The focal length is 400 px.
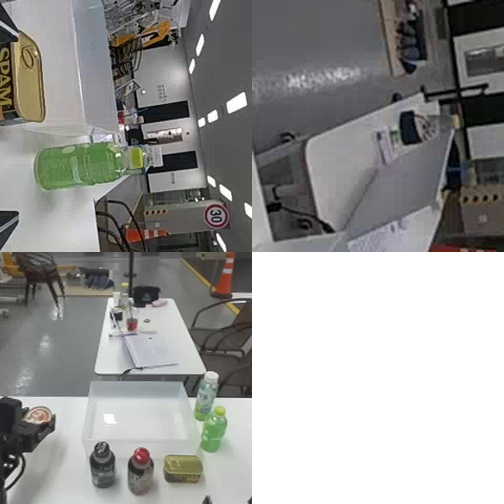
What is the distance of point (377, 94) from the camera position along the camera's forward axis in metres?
3.990

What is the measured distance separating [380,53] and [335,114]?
139.3 cm

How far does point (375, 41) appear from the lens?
413.8cm

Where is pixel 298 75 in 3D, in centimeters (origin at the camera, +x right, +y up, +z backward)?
(-54.0, 33.9, -266.1)

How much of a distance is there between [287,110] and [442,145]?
1.699 m

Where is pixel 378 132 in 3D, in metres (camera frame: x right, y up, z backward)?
(0.001, -0.019, -1.139)

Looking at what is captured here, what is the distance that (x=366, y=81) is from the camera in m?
3.746

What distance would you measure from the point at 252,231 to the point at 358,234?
42.4 cm

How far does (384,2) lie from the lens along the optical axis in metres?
4.256

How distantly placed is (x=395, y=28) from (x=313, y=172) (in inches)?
152.47

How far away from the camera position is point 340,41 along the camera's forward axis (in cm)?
334.0

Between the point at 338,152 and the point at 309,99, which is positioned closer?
the point at 338,152

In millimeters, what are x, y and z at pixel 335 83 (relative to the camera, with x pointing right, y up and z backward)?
(-346, 340, -3149)

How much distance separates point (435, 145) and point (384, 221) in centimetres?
31.7

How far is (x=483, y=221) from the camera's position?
7.775 m

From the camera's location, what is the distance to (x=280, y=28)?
2.527m

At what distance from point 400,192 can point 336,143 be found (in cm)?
17.7

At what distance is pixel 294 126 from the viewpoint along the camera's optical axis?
100.60 inches

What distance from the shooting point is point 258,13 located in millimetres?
2347
